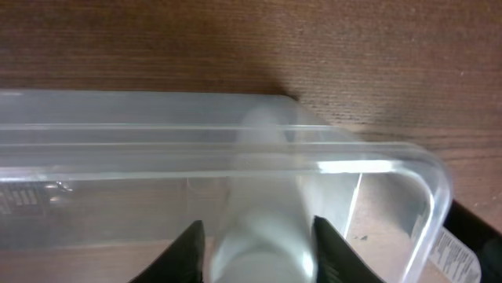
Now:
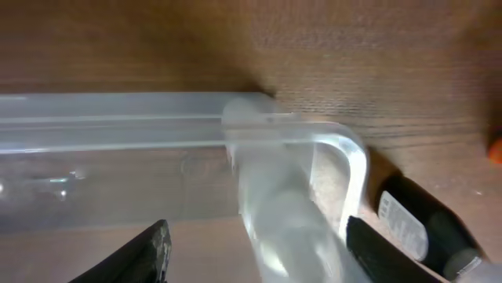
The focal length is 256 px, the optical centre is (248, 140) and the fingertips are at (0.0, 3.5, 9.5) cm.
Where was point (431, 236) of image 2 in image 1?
[485, 268]
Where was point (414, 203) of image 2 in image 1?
[465, 229]
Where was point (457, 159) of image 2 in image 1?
[499, 175]
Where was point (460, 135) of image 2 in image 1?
out of view
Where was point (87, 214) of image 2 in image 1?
[79, 229]
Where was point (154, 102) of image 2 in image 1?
[162, 103]
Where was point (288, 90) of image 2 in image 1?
[322, 93]
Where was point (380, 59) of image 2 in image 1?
[429, 60]
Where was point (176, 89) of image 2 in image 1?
[187, 88]
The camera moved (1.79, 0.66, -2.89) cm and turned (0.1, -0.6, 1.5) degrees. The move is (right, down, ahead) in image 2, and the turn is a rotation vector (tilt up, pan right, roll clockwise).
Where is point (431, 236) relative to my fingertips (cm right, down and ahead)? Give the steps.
Match in image 1: (485, 268)
Lens distortion: small
Corrected for the turn = (485, 268) rotated by (-0.1, 0.6, -1.5) degrees = (494, 263)
Shift in x = 494 - 431 = 63 px
Pixels from centre = 494 - 248 = 246 px
Depth = (focal length * move right - pixels from centre * move ahead) / shift = (256 * 1.79 - 246 * (-2.89)) / 63 = (458.24 - (-710.94)) / 63 = 1169.18 / 63 = 18.6 cm
Right of the camera: about 13.5 cm
Down from the camera: about 7.0 cm
From the fingertips = (right, down, depth) - fingertips = (13.5, 7.0, 18.6) - (0.0, 3.5, 9.5) = (13.5, 3.5, 9.1) cm
Would closing now pinch that exact spot? no
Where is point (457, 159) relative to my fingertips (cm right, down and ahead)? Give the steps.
Match in image 1: (499, 175)
Lens distortion: small
Corrected for the turn = (499, 175) rotated by (-0.1, 0.6, -1.5) degrees = (505, 169)
Shift in x = 505 - 457 = 48 px
Pixels from centre = 505 - 248 = 257 px
Depth = (focal length * move right - pixels from centre * move ahead) / shift = (256 * 1.79 - 257 * (-2.89)) / 48 = (458.24 - (-742.73)) / 48 = 1200.97 / 48 = 25.0 cm
Right of the camera: about 20.7 cm
Down from the camera: about 1.9 cm
From the fingertips = (right, down, depth) - fingertips = (20.7, 1.9, 25.0) - (0.0, 3.5, 9.5) = (20.7, -1.6, 15.5) cm
Would closing now pinch that exact spot? no
